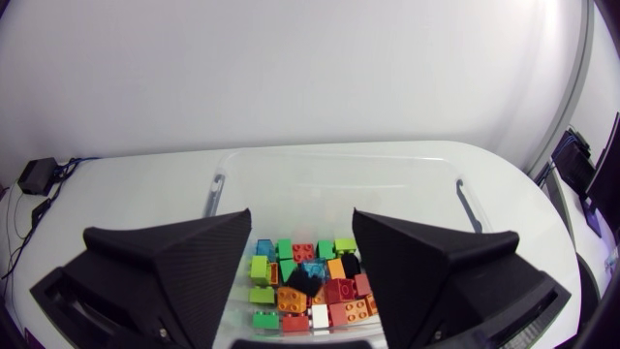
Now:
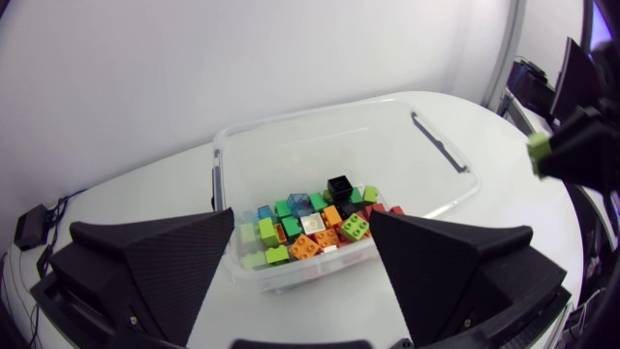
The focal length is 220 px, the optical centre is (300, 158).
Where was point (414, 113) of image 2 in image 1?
[460, 182]
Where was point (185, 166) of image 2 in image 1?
[201, 166]
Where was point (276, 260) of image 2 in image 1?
[259, 301]
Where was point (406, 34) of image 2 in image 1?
[466, 79]
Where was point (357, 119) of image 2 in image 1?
[395, 174]
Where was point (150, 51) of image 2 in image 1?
[188, 38]
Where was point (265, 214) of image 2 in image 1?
[265, 249]
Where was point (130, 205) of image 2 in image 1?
[135, 188]
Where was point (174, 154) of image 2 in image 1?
[194, 150]
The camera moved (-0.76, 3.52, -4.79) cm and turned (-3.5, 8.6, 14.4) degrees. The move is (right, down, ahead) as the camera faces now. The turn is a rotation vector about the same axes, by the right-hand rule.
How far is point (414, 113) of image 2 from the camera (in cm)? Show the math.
In image 1: (460, 182)
Lens distortion: too large to triangulate
Depth by eye ≈ 29.0 cm
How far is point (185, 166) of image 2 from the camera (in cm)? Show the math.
In image 1: (201, 166)
Lens distortion: too large to triangulate
Depth by eye ≈ 45.8 cm
